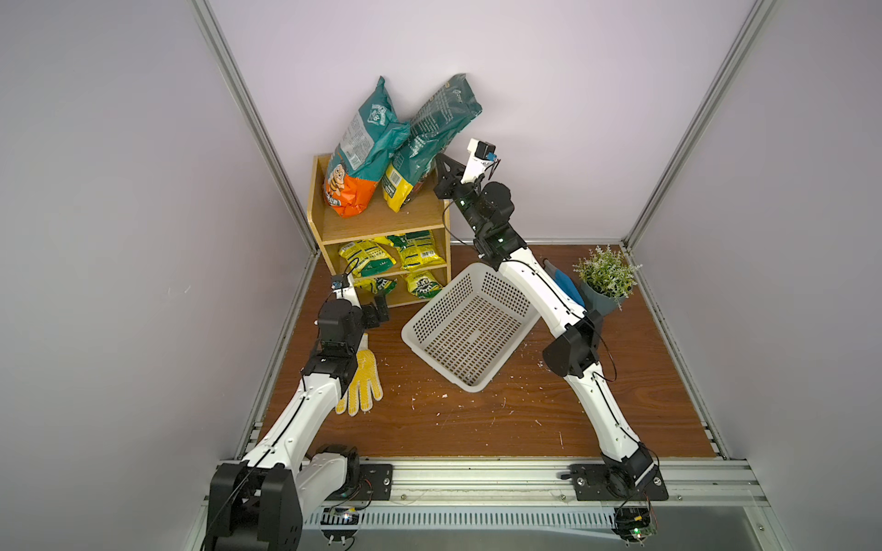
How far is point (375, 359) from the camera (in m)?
0.941
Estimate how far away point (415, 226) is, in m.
0.819
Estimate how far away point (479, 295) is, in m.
1.078
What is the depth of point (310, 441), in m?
0.502
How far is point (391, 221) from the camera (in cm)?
83.9
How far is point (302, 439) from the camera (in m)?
0.477
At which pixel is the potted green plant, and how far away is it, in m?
(607, 278), 0.914 m
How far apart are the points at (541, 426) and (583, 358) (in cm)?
28.3
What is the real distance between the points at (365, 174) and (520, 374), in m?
0.657
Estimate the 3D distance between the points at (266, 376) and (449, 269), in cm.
62.3
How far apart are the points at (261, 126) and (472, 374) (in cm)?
89.6
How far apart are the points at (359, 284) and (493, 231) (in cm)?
53.5
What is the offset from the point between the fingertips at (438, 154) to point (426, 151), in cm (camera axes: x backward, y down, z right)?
-0.9, -1.1, -2.8
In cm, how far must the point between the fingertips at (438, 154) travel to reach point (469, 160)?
10.1
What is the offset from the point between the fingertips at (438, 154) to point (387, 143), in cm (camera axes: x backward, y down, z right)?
2.5, -1.4, -11.0
